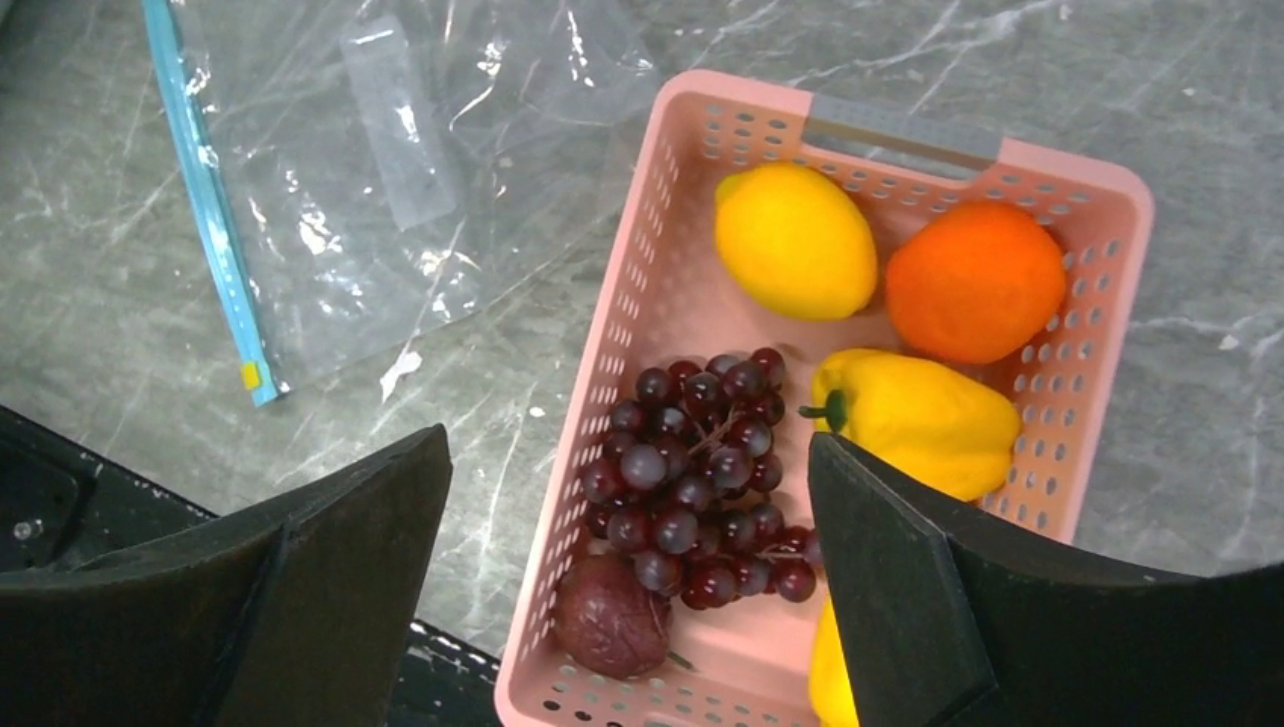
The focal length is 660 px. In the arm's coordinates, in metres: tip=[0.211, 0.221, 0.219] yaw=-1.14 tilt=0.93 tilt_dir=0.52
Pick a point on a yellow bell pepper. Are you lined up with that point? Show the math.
Yellow bell pepper: at (933, 423)
Where the gripper would land if lowered straight down: (684, 419)
Gap right in the image ≈ 0.108 m
Gap up in the image ≈ 0.000 m
Image right, in the arm's axes = (cos(yaw), sin(yaw)) = (cos(-1.14), sin(-1.14)) = (0.418, -0.909)
Image up, in the arm's axes = (-sin(yaw), cos(yaw)) = (0.909, 0.418)
Move = gap right × image right + gap up × image up = 0.108 × (0.418, -0.909) + 0.000 × (0.909, 0.418) = (0.045, -0.098) m
Goal = tip + move = (0.211, 0.221) + (0.045, -0.098) = (0.256, 0.123) m
Distance to move = √(0.045² + (-0.098)²) = 0.108 m
Lined up (within 0.02 m)? 0.108 ≥ 0.02, so no
